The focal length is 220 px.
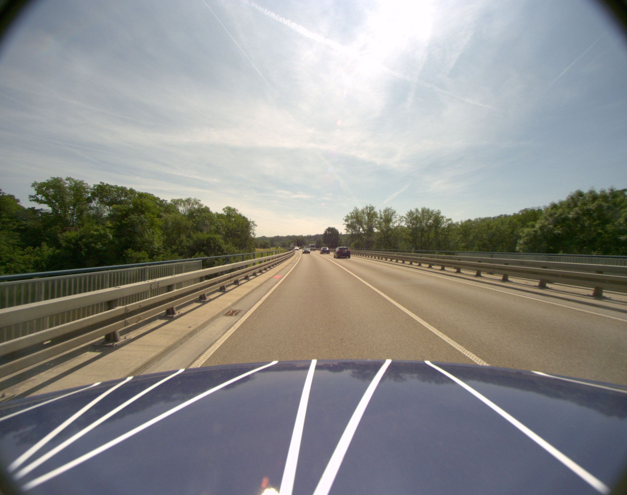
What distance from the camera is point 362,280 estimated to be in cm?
1043

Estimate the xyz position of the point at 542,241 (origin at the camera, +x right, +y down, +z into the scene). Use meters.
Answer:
(24.12, -0.92, 23.30)

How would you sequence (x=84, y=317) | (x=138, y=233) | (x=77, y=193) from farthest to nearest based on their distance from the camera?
(x=77, y=193) → (x=138, y=233) → (x=84, y=317)

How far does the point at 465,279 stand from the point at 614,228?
26550 millimetres

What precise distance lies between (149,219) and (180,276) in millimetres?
53497

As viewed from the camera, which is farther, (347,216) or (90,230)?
(347,216)

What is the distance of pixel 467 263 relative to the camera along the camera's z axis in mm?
11644

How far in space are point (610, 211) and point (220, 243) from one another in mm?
62580

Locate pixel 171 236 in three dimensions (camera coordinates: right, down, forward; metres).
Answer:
(-46.05, -4.51, 70.98)

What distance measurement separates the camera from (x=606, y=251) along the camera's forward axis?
20563 millimetres

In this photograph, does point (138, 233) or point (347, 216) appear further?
point (347, 216)

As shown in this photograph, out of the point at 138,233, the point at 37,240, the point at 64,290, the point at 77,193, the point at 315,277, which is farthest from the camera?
the point at 77,193

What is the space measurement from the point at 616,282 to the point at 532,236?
23.6 metres

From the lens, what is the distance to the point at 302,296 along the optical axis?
24.4 feet

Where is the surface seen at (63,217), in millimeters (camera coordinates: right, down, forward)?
(-72004, -9383, 63015)

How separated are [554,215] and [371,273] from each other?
25.2 m

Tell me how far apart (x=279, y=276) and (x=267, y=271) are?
140 cm

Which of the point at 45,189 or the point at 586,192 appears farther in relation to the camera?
the point at 45,189

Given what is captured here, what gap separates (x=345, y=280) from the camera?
34.2 feet

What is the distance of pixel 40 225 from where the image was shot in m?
60.3

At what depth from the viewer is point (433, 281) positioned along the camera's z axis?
9.47 m

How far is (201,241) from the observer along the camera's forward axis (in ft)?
175

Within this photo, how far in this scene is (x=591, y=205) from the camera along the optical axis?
70.0 feet
